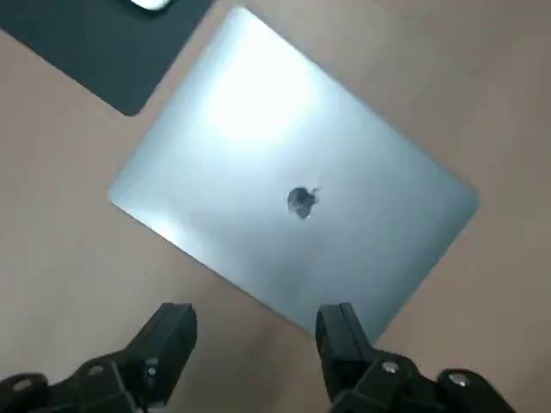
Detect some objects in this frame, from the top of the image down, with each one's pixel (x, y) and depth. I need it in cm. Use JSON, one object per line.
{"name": "dark gray mouse pad", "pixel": [120, 51], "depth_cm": 29.9}
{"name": "silver laptop", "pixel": [261, 167], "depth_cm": 31.9}

